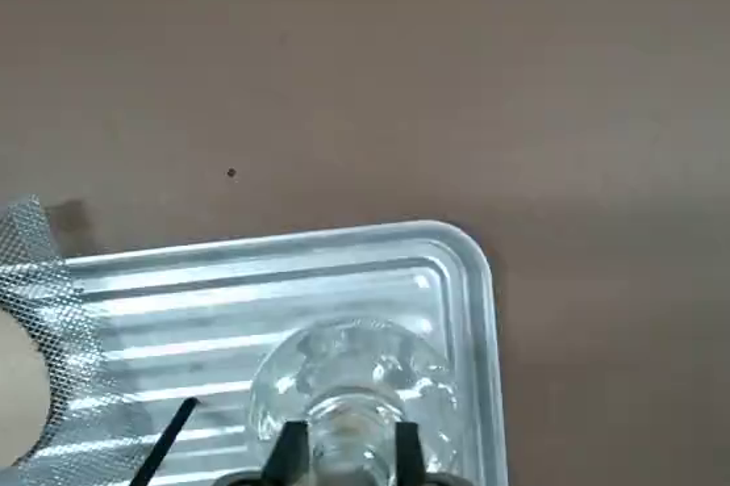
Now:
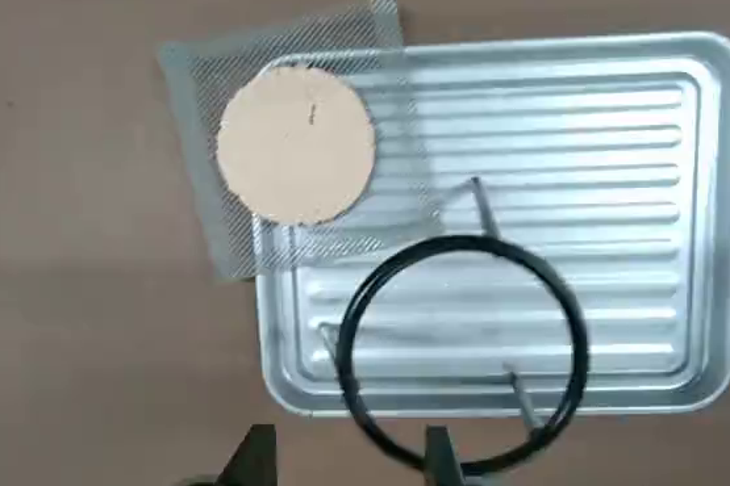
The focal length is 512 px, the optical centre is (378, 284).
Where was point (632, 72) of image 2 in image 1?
[358, 259]
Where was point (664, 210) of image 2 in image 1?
hidden
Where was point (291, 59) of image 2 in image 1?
out of view
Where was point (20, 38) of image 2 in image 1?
out of view
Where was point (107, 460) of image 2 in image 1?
out of view
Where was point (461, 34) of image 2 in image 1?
[147, 226]
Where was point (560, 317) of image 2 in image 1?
out of view
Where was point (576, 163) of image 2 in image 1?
hidden
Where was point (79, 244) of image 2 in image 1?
out of view
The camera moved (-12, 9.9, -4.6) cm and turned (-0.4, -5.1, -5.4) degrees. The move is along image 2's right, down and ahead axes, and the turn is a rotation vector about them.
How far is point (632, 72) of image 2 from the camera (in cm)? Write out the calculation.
Match in image 1: (358, 259)
Lens distortion: small
With the camera's turn undone = (358, 259) rotated by (0.4, 5.1, 5.4) degrees = (406, 256)
Shift in x = 406 − 632 = -226 px
Pixels from centre = 406 − 378 = 28 px
Depth = (focal length × move right − pixels from centre × move ahead) / shift = (512 × (-12) − 28 × (-4.6)) / (-226) = (-6144 − (-128.8)) / (-226) = -6015.2 / (-226) = 26.6 cm
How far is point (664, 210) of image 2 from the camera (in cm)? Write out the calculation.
Match in image 1: hidden, so can't triangulate
Depth by eye ≈ 27.3 cm
